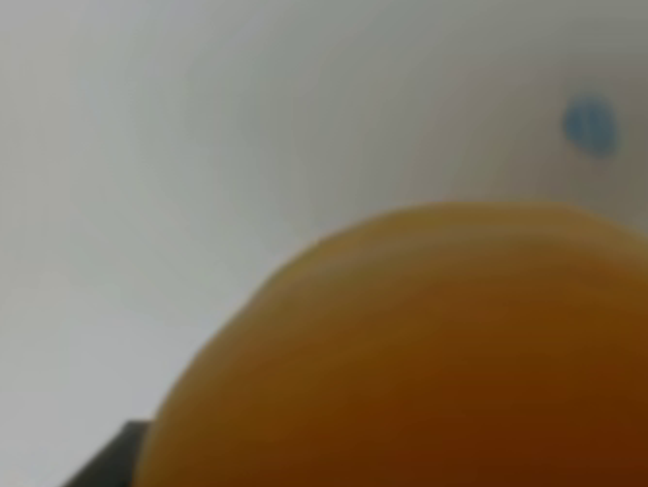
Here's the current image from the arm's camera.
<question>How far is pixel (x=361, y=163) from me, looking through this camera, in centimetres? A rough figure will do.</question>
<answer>Somewhere near 17 cm.</answer>
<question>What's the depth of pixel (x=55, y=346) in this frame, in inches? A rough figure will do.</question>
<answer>It's about 7 in away.</answer>
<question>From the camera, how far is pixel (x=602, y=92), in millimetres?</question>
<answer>Maybe 161 mm.</answer>
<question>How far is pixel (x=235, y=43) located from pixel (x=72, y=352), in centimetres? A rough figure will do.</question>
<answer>6 cm or so.</answer>
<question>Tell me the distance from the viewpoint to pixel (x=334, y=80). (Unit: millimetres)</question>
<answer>It's about 166 mm away.</answer>
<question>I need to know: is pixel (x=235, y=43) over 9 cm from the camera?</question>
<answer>yep</answer>
